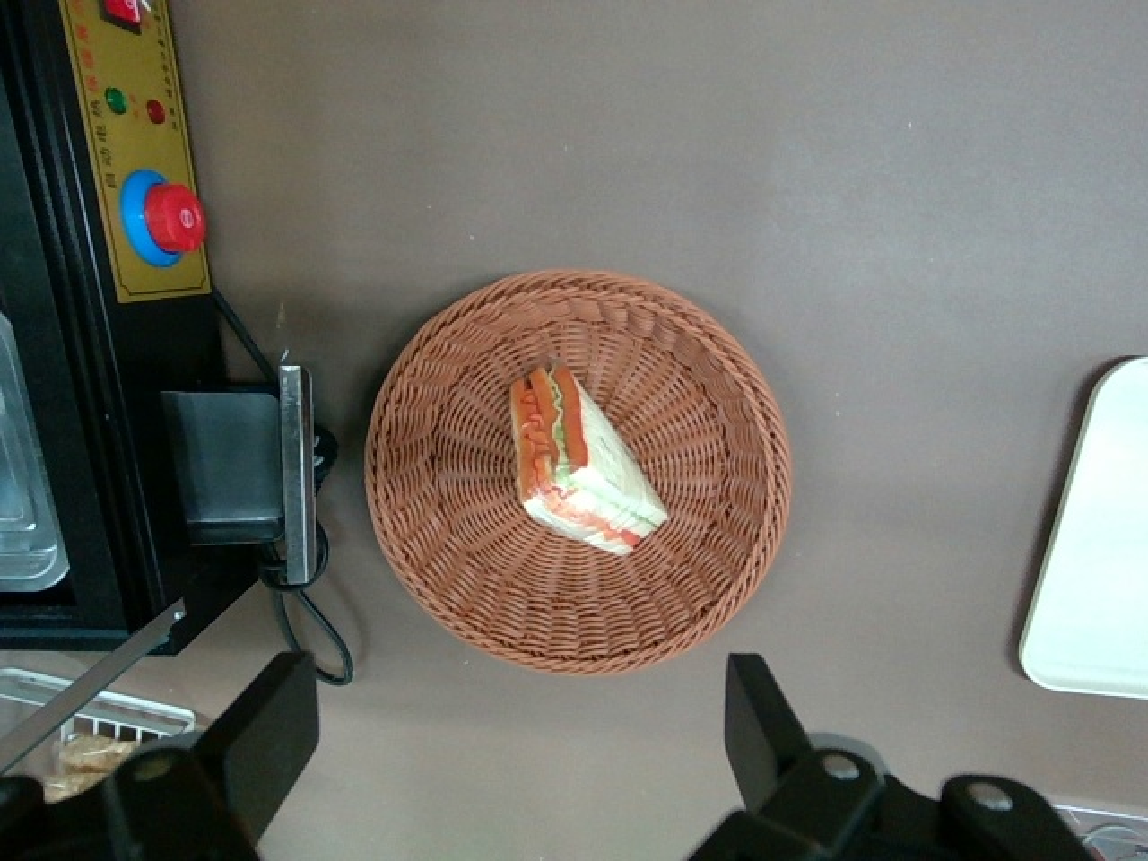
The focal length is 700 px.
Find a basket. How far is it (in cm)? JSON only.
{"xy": [556, 605], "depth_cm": 54.5}
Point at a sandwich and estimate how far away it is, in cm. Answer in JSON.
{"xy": [583, 488], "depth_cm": 39.7}
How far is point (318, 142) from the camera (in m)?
0.48
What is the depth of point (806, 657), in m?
0.56
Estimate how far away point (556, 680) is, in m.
0.58
